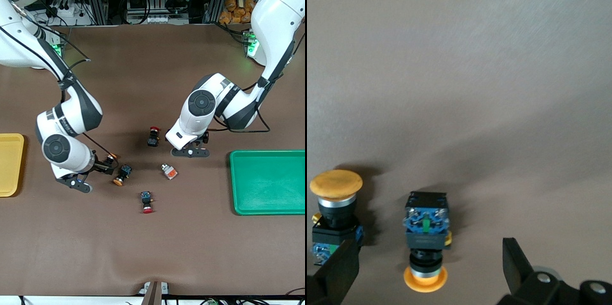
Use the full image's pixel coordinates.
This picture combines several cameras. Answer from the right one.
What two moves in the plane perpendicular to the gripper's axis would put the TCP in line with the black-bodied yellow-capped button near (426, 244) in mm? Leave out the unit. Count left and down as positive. [+6, +19]
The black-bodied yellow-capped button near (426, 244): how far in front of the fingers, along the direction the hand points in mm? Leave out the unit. 36
